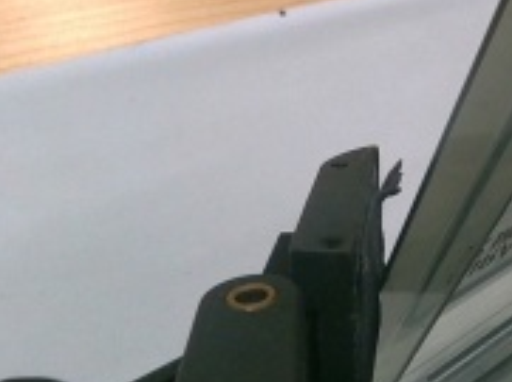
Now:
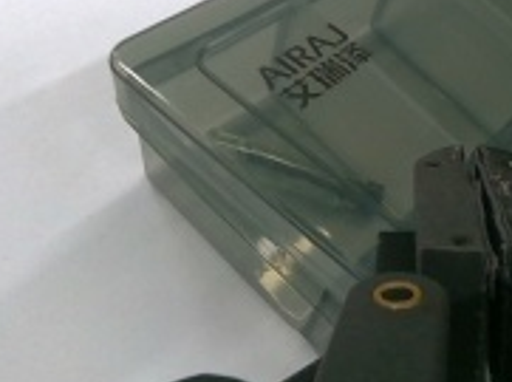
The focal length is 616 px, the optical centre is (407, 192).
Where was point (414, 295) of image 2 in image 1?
on the gripper
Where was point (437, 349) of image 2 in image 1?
on the gripper
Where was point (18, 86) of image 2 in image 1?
hidden
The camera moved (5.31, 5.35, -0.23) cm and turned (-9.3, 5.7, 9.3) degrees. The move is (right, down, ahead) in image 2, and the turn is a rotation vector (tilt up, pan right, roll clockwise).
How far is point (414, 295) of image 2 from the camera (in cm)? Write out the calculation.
Match in image 1: it moves with the camera, so can't triangulate
Depth ≈ 7.4 cm
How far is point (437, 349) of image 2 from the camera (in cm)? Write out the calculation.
Match in image 1: it moves with the camera, so can't triangulate
Depth ≈ 6.5 cm
